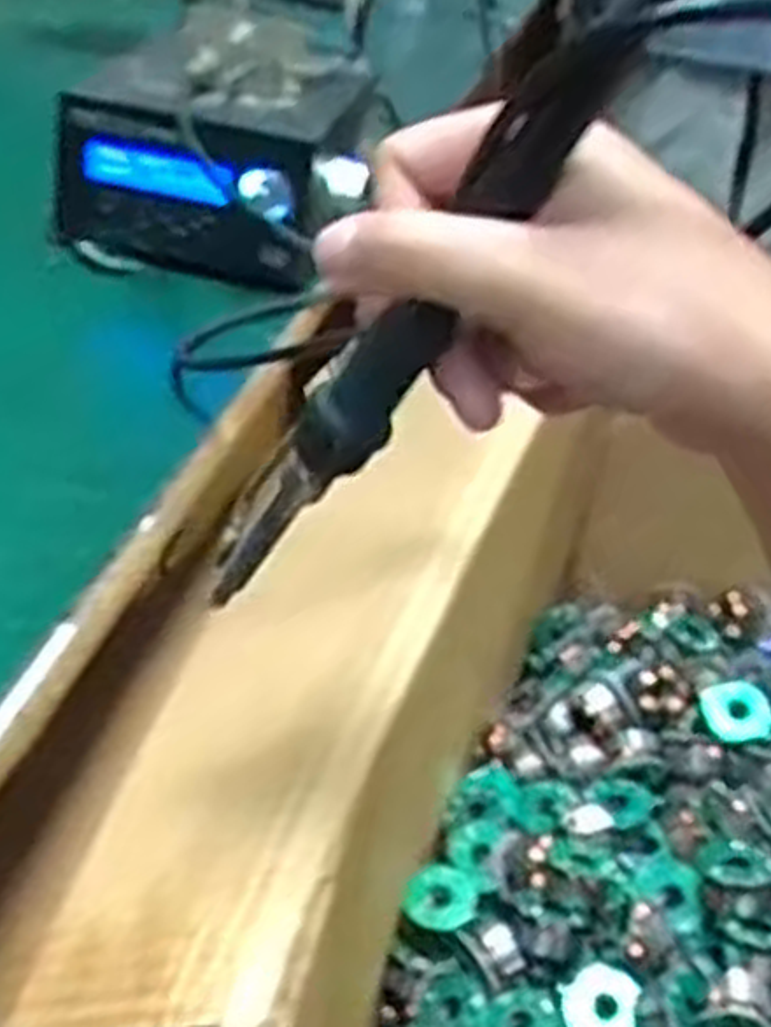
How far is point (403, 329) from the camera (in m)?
0.309
